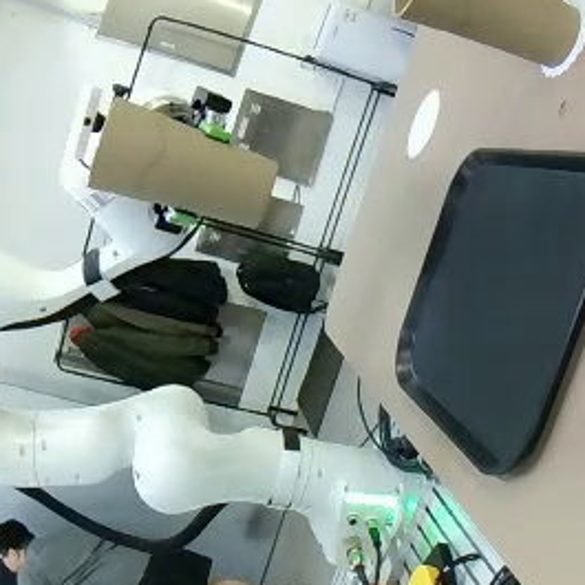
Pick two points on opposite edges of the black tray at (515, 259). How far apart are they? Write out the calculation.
True span ≈ 26.5 cm
Opposite edges: (454, 441), (553, 153)
Apparent span = √((553 − 454)² + (441 − 153)²) = 305 px
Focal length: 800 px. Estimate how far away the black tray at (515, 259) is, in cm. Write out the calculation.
Distance = focal length × true span ÷ apparent span = 800 × 26.5 ÷ 305 = 69.5 cm
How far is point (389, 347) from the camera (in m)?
0.948
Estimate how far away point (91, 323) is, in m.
3.918
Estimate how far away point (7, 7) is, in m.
3.627
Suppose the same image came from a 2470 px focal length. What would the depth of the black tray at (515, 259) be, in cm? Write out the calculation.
Distance = focal length × true span ÷ apparent span = 2470 × 26.5 ÷ 305 = 214.6 cm
